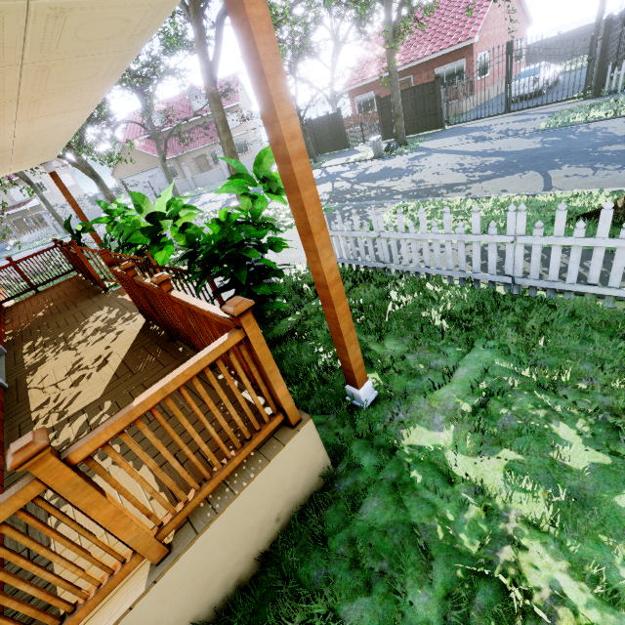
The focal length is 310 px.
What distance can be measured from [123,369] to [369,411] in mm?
2943

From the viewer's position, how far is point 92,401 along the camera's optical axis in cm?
339

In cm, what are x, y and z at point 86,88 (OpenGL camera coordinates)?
(-251, 249, -347)

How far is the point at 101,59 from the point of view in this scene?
2.82m

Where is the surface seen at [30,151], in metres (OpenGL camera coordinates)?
(-5.41, 3.08, -6.00)

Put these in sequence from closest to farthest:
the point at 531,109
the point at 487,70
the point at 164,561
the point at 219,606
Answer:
the point at 164,561
the point at 219,606
the point at 531,109
the point at 487,70

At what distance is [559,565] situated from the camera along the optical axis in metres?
1.89

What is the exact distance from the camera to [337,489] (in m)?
2.63

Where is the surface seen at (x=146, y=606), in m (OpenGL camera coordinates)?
(-0.92, -1.63, -1.73)

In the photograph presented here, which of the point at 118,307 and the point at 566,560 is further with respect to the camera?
the point at 118,307

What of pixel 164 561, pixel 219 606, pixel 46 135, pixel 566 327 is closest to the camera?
pixel 164 561

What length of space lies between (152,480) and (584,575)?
2819mm

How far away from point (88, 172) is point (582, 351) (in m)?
22.9

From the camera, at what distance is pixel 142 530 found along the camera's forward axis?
66.2 inches

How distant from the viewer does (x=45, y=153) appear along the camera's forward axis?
6781 millimetres

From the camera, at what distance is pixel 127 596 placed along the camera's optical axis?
1.71 meters

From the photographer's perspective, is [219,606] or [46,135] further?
[46,135]

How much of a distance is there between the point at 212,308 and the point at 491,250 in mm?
3712

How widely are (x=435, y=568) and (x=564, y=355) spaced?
93.1 inches

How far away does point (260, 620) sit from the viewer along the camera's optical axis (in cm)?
209

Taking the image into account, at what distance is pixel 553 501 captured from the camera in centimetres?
216

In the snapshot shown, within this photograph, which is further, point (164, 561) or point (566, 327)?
point (566, 327)

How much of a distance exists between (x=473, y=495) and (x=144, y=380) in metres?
3.31
